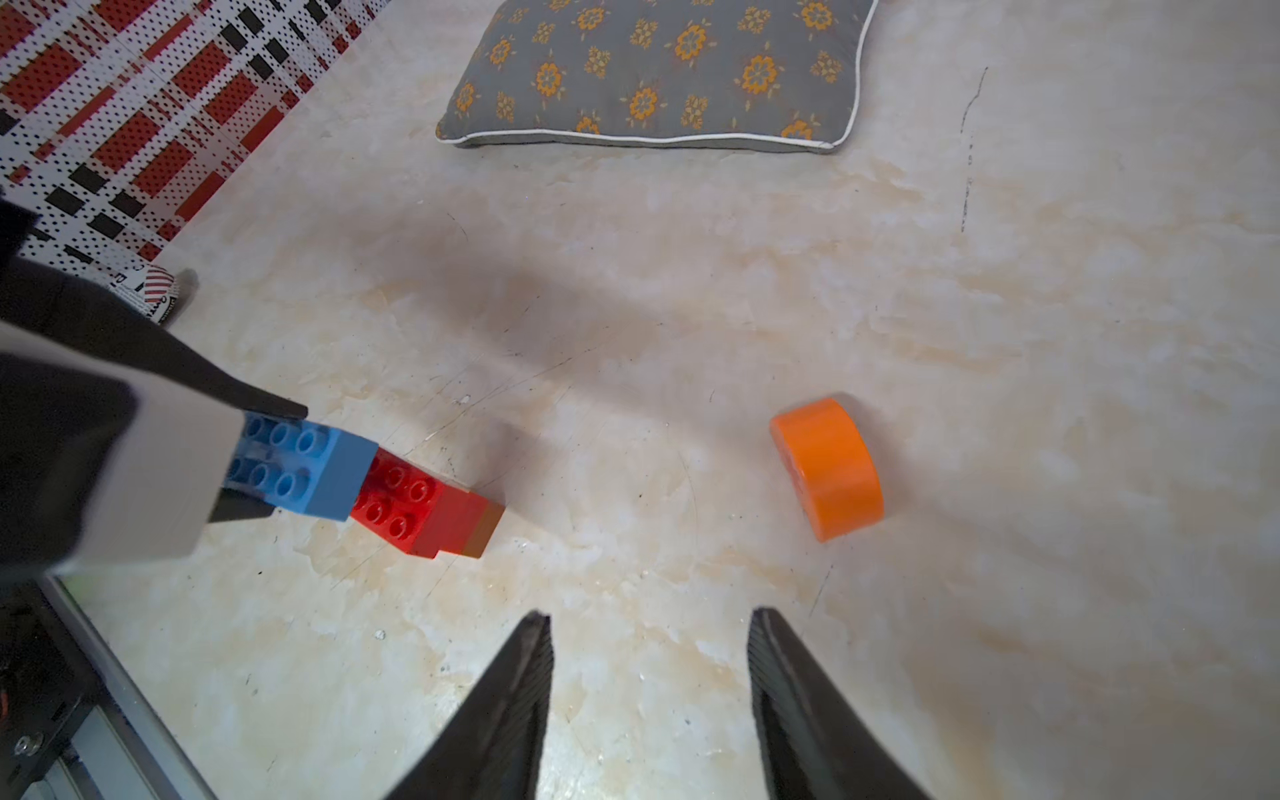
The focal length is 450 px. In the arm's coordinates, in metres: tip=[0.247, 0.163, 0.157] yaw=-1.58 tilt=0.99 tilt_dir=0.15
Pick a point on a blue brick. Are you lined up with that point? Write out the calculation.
Blue brick: at (305, 467)
Where the gripper would land if it went straight down: (716, 658)
Offset right in the picture ≈ -0.140 m
Offset up in the picture ≈ 0.058 m
Picture right, in the arm's axes = (cos(yaw), sin(yaw)) = (cos(-1.58), sin(-1.58)) = (-0.009, -1.000)
Picture up, in the arm's axes = (-sin(yaw), cos(yaw)) = (1.000, -0.009)
Move = offset right × picture right + offset up × picture up = -0.140 × (-0.009, -1.000) + 0.058 × (1.000, -0.009) = (0.059, 0.139) m
Goal = tip + move = (0.247, 0.163) + (0.059, 0.139) = (0.306, 0.302) m
Length of the move = √(0.059² + 0.139²) = 0.151 m
Lined up (within 0.02 m)? 0.151 ≥ 0.02, so no
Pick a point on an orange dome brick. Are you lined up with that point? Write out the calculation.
Orange dome brick: at (827, 467)
Where the gripper would land if it went straight down: (716, 658)
Offset right in the picture ≈ 0.060 m
Offset up in the picture ≈ 0.074 m
Picture right, in the arm's axes = (cos(yaw), sin(yaw)) = (cos(-1.58), sin(-1.58)) = (-0.009, -1.000)
Picture up, in the arm's axes = (-sin(yaw), cos(yaw)) = (1.000, -0.009)
Move = offset right × picture right + offset up × picture up = 0.060 × (-0.009, -1.000) + 0.074 × (1.000, -0.009) = (0.073, -0.061) m
Goal = tip + move = (0.247, 0.163) + (0.073, -0.061) = (0.320, 0.102) m
Length of the move = √(0.073² + (-0.061)²) = 0.095 m
Lined up (within 0.02 m)? 0.095 ≥ 0.02, so no
